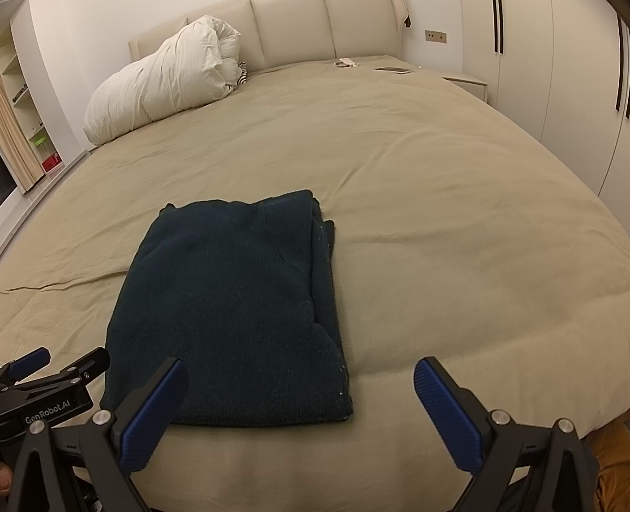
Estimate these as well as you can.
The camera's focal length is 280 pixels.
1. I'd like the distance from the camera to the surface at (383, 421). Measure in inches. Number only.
6
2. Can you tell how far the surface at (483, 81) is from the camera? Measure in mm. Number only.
1303
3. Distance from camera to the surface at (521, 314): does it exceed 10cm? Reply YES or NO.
YES.
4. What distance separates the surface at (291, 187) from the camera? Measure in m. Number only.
0.39
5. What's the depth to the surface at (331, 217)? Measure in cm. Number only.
33
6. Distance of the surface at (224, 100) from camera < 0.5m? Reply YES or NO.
NO.
